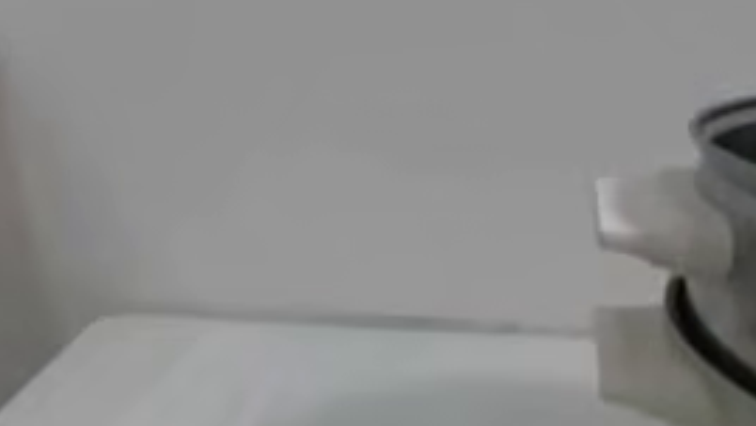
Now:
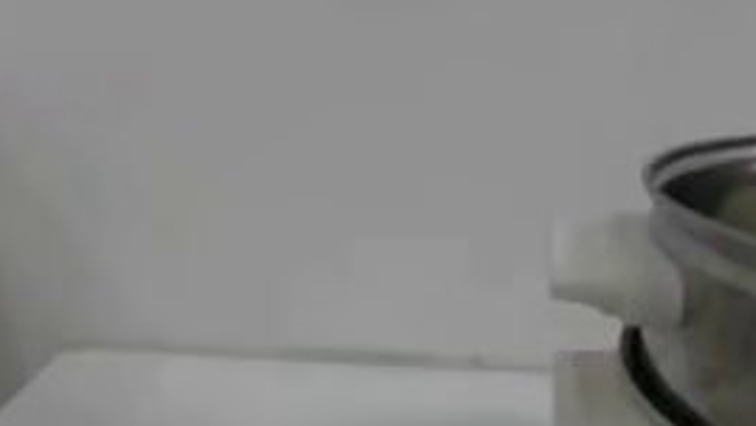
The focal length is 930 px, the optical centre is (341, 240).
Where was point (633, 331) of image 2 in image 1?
[679, 283]
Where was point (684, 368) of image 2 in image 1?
[732, 317]
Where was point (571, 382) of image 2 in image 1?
[615, 339]
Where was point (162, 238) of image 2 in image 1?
[199, 202]
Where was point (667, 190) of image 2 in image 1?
[716, 141]
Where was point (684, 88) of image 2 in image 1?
[725, 49]
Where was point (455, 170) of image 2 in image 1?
[492, 133]
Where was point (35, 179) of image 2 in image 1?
[73, 143]
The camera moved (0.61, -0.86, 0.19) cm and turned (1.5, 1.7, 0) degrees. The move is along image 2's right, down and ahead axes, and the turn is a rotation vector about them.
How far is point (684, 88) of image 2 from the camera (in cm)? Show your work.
In image 1: (725, 49)
Lens distortion: small
Corrected for the turn = (725, 49) rotated by (-1.5, -1.7, 0) degrees = (691, 76)
Shift in y = 76 - 88 = -12 px
Pixels from centre = 76 - 240 = -164 px
Depth = (focal length * move down - pixels from centre * move ahead) / shift = (930 * (-0.86) - (-164) * 0.19) / (-12) = (-799.8 - (-31.16)) / (-12) = -768.64 / (-12) = 64.1 cm
